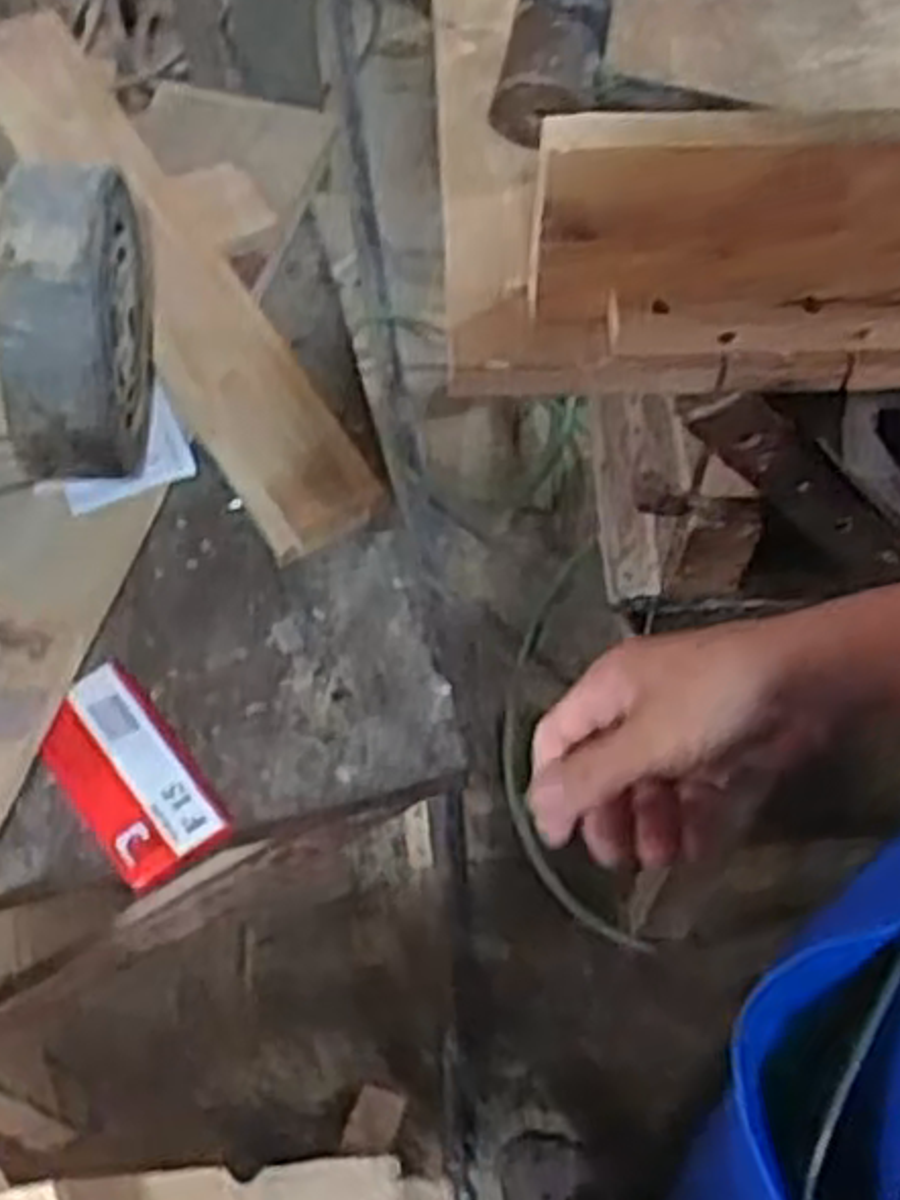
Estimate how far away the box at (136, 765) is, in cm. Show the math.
Edge pixels: (77, 679), (197, 859)
True span ~ 12.5 cm
Span in pixels = sqrt((197 - 77)**2 + (859 - 679)**2) = 216 px
Focal length ~ 1390 px
Depth = focal length * true span / span in pixels = 1390 * 12.5 / 216 = 80.4 cm
